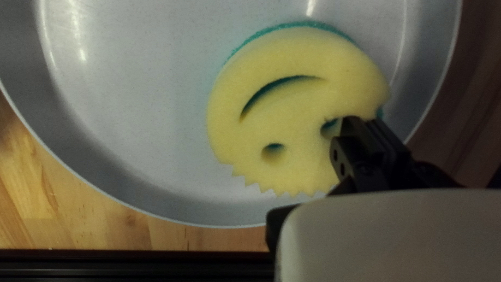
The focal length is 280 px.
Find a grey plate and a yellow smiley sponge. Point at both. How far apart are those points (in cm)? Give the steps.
Grey plate: at (130, 94), depth ~ 18.1 cm
Yellow smiley sponge: at (292, 105), depth ~ 14.3 cm
Difference in the image plane ~ 10.0 cm
Depth difference = 18.1 - 14.3 = 3.8 cm
Straight-line distance = sqrt(difference in the image plane**2 + depth difference**2) = sqrt(10.0**2 + 3.8**2) = 10.7 cm
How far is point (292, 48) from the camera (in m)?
0.130
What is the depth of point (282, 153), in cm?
16.6
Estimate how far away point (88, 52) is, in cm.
16.6
